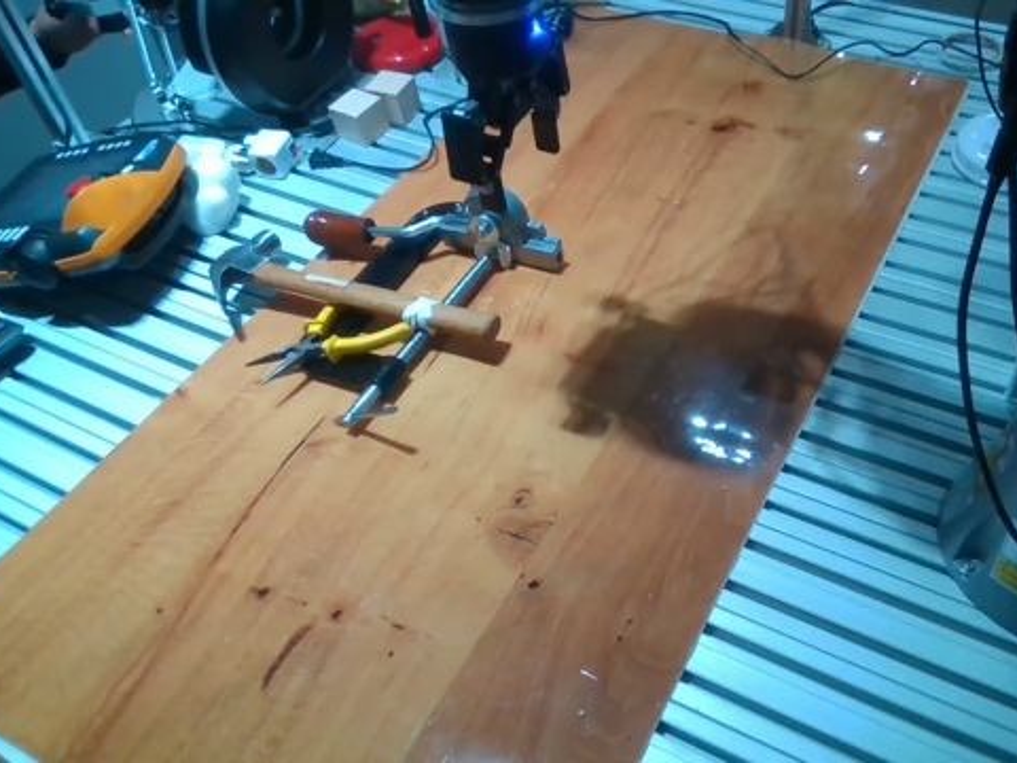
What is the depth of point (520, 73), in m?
0.726
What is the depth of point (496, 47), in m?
0.706
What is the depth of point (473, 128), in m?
0.725
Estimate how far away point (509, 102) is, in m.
0.755
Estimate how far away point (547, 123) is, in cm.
84.0
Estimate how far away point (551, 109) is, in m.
0.822
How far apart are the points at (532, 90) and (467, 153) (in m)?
0.081
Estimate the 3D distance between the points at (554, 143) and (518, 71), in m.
0.131
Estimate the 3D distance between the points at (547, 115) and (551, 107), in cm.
1.5
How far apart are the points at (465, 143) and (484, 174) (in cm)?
3.2
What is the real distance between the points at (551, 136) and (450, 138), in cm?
13.2
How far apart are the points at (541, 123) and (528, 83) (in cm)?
7.5
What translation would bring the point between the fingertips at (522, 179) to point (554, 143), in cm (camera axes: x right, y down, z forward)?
2.6, -3.5, 1.5
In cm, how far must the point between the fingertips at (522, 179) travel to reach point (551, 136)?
4.7
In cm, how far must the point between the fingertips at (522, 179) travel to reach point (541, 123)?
5.2
